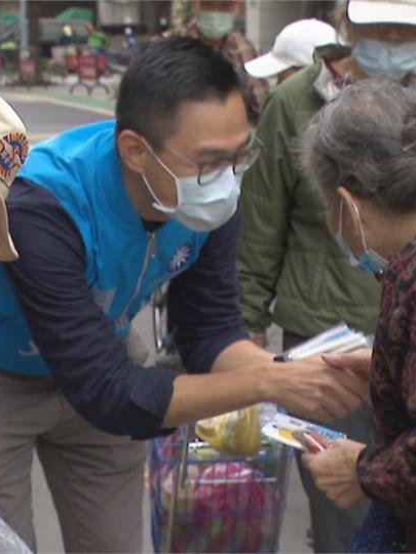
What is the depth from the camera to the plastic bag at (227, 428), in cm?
332.8
